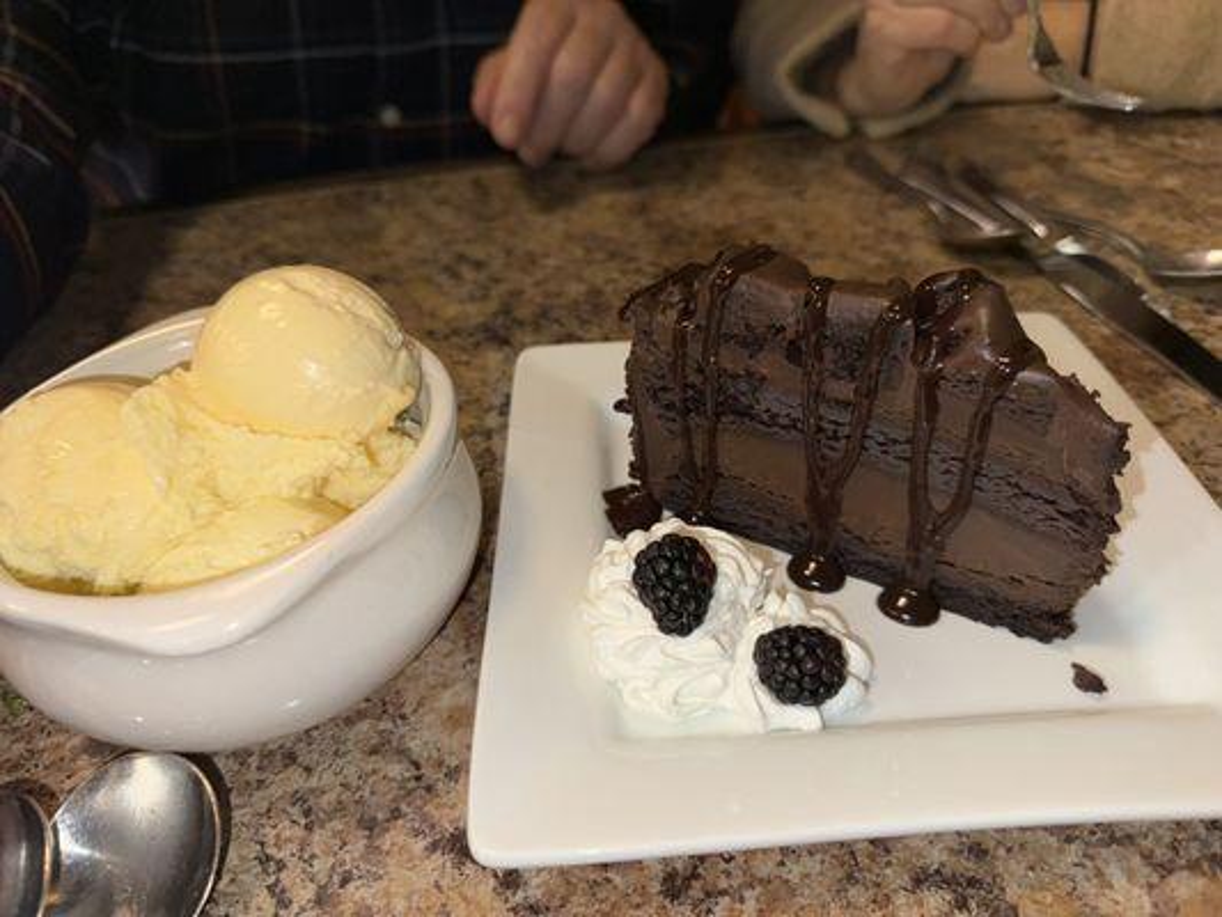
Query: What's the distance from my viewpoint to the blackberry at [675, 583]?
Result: Around 42.5 cm
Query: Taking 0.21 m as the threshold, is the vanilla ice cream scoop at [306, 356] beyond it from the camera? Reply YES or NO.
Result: YES
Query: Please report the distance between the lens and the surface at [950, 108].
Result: Around 73.7 cm
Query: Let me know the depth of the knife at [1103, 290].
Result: Around 58.7 cm
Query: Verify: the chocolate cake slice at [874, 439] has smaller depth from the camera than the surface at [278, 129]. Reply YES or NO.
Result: YES
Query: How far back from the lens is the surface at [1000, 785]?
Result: Around 38.8 cm
